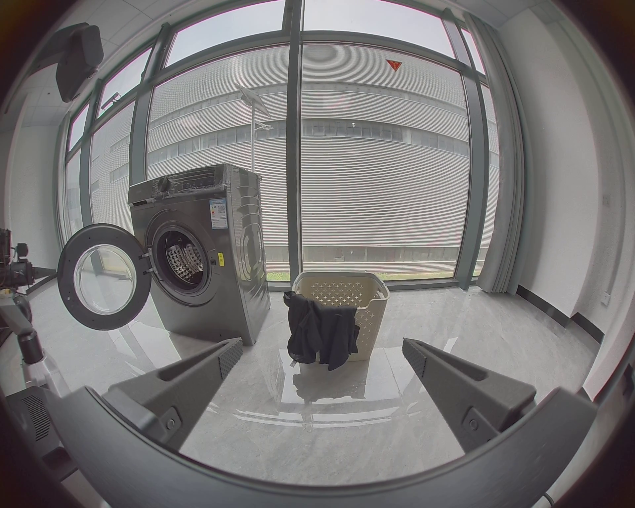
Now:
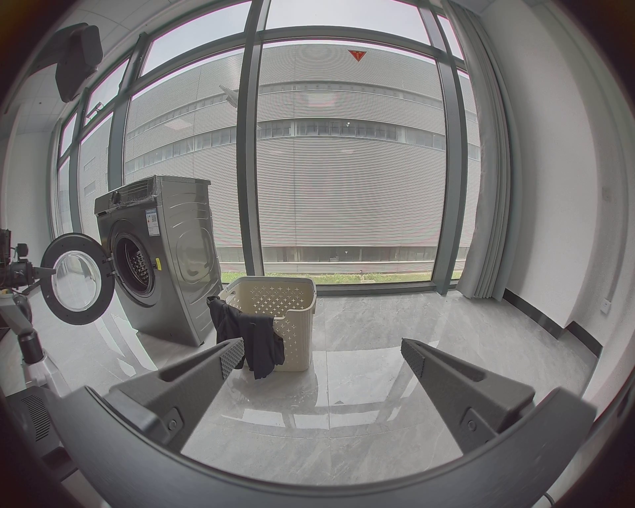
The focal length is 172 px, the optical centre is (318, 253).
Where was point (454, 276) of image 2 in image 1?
[475, 273]
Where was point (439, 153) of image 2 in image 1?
[463, 161]
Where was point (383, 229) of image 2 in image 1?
[416, 229]
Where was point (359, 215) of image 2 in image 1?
[395, 215]
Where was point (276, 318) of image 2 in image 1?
[358, 309]
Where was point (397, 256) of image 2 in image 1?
[426, 254]
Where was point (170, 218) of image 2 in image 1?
[237, 210]
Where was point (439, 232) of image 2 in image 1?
[462, 232]
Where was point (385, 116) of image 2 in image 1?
[419, 126]
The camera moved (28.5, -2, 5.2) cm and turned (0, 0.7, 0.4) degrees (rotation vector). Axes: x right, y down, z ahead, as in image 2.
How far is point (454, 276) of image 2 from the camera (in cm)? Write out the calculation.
Match in image 1: (475, 273)
Lens distortion: too large to triangulate
Estimated depth ~ 125.0 cm
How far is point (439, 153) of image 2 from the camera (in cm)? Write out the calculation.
Match in image 1: (463, 161)
Lens distortion: too large to triangulate
Estimated depth ~ 101.9 cm
